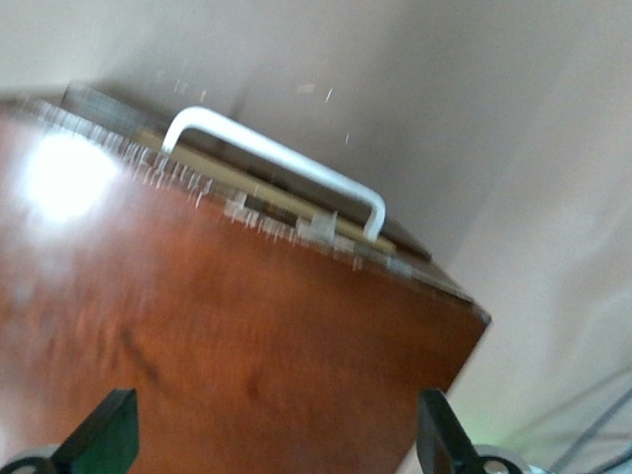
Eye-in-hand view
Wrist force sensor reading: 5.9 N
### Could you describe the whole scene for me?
A reddish-brown, wood-like panel fills much of the view, tilted at an angle, with a bright glare on its left side and a white, bracket-shaped handle along its upper edge. Behind it is a plain greyish surface, and some dark cables are visible at the lower right. Two dark gripper fingers poke in at the bottom, and the picture is rather blurry.

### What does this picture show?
It's a blurry, tilted view from a gripper of a shiny reddish-brown panel with a white handle at its edge, against a pale grey background.

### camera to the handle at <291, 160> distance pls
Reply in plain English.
Measured from the camera, the handle at <291, 160> is 33.0 centimeters away.

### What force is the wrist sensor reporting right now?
5.9 N

